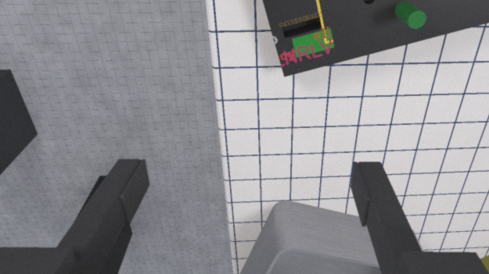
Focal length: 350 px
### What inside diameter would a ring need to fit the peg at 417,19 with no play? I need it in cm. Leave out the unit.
1.1

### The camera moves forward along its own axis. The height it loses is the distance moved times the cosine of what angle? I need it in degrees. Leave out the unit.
35

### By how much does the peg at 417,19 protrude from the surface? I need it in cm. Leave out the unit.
2.3

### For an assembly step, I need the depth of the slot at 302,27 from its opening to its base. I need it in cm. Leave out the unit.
1.4

